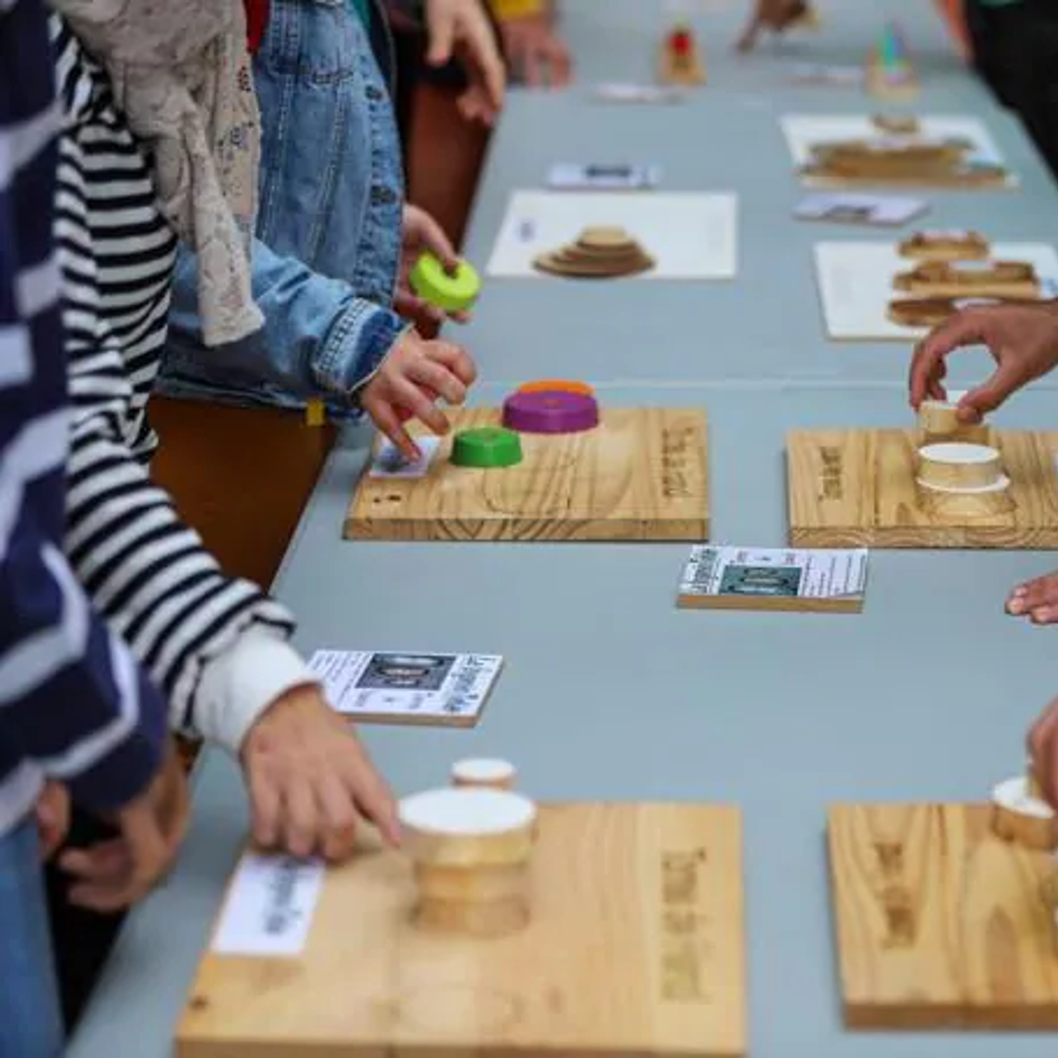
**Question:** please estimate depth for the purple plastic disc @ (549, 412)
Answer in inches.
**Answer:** 115.1

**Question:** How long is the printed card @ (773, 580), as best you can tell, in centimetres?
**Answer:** 13.6

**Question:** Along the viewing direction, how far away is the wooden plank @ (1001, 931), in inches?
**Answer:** 85.1

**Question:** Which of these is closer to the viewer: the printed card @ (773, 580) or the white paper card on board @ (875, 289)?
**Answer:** printed card

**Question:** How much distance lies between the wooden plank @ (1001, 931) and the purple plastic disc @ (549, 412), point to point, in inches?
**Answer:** 35.2

